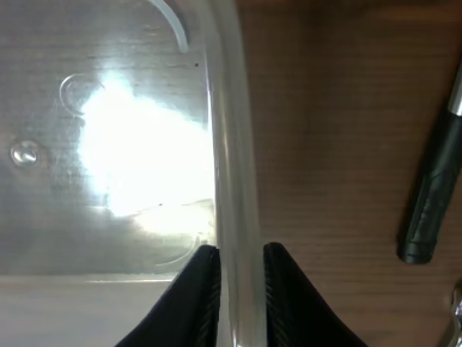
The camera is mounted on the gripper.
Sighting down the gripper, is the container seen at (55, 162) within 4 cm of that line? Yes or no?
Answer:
no
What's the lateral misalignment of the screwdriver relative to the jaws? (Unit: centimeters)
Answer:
right by 8.8 cm
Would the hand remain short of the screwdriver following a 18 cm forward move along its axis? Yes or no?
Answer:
no
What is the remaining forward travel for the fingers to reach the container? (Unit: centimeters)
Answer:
8.2 cm
